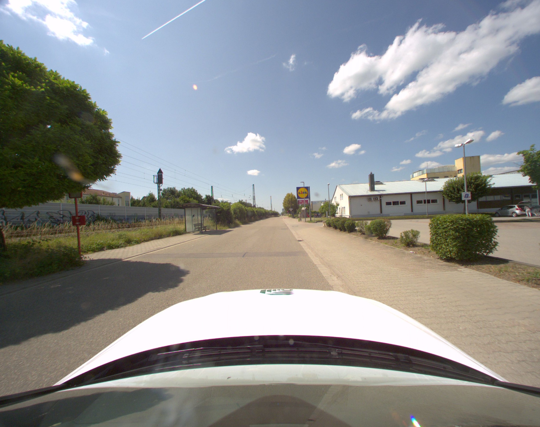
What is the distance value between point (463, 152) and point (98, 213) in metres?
43.3

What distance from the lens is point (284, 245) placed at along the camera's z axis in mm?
10371

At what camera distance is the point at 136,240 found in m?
11.6

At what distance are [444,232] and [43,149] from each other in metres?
10.3

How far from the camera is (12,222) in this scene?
20.1 metres

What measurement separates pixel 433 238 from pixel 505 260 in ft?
4.60

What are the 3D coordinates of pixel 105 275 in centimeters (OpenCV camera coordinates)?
(-470, 173, 563)

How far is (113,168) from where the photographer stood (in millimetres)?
6832

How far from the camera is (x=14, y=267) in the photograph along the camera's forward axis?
475 centimetres

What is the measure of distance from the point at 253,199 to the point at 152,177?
166 ft

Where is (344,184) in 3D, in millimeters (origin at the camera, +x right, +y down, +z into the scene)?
(15979, -6112, 45683)

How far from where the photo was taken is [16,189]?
4.97 meters

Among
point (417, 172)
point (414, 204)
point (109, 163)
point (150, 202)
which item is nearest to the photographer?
point (109, 163)

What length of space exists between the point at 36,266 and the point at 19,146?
3104 mm

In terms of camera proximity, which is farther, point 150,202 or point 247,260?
point 150,202

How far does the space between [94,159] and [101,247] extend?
16.9ft

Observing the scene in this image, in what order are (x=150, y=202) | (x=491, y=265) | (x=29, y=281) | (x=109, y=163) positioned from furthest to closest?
(x=150, y=202), (x=109, y=163), (x=29, y=281), (x=491, y=265)

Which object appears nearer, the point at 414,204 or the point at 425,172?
the point at 414,204

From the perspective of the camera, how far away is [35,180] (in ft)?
16.7

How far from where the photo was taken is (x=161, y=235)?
14.2 metres

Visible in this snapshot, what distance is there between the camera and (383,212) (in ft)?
115

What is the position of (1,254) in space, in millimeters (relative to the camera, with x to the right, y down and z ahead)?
(-7142, 1088, 5299)

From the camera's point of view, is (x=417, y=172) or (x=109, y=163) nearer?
(x=109, y=163)
